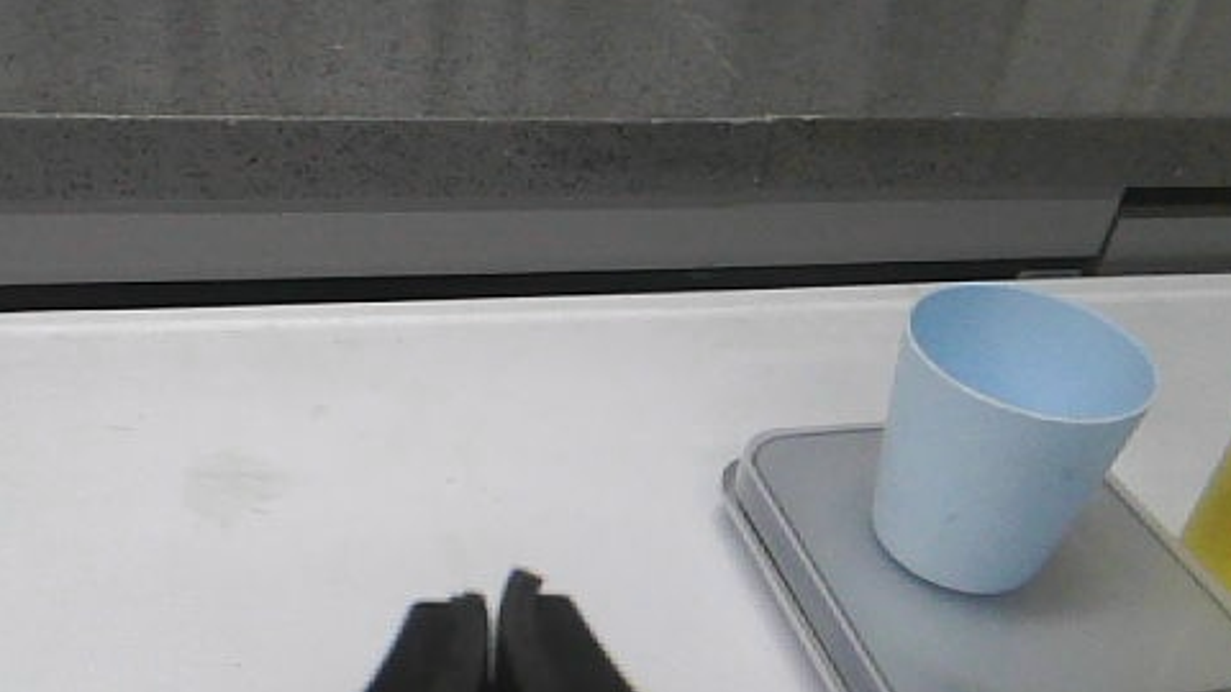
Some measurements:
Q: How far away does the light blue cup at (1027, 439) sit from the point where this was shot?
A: 36.6 cm from the camera.
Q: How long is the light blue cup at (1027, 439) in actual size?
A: I'd guess 10.0 cm.
